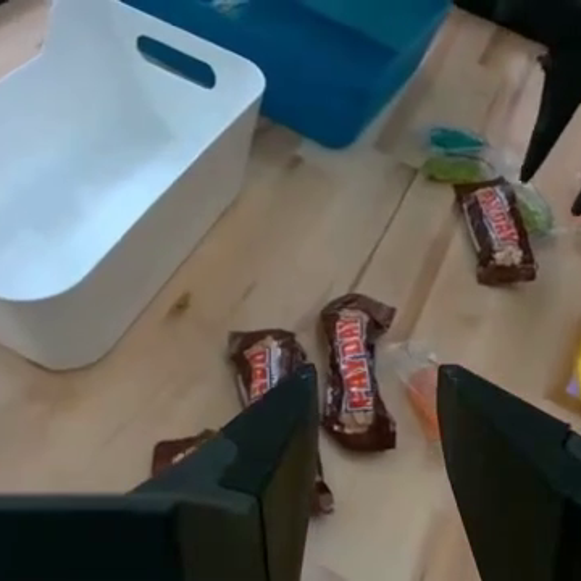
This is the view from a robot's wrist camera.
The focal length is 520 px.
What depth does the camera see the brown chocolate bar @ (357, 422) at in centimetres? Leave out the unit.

26.4

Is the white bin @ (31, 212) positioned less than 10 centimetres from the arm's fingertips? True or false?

False

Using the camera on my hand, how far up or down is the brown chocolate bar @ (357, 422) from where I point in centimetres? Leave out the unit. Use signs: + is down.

9.5

